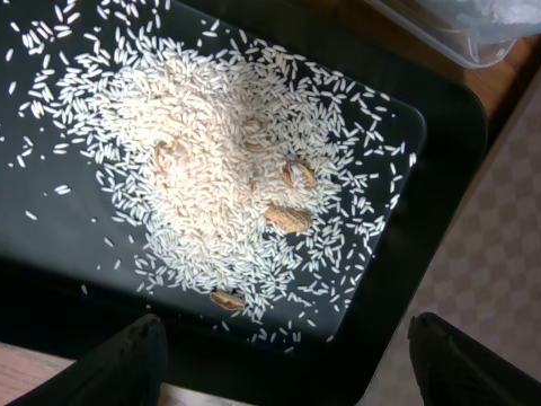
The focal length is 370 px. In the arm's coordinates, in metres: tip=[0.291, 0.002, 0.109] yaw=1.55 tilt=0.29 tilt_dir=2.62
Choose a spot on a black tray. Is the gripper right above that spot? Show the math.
Black tray: pixel (18, 305)
Spot straight below the gripper: (256, 222)
Gap right in the image ≈ -0.122 m
Gap up in the image ≈ -0.038 m
Image right, in the arm's axes = (cos(yaw), sin(yaw)) = (cos(1.55), sin(1.55)) = (0.021, 1.000)
Image up, in the arm's axes = (-sin(yaw), cos(yaw)) = (-1.000, 0.021)
Move = gap right × image right + gap up × image up = -0.122 × (0.021, 1.000) + (-0.038) × (-1.000, 0.021) = (0.035, -0.123) m
Target = tip + move = (0.291, 0.002) + (0.035, -0.123) = (0.326, -0.121) m
Length of the move = √(0.035² + (-0.123)²) = 0.128 m
Lined up (within 0.02 m)? 0.128 ≥ 0.02, so no
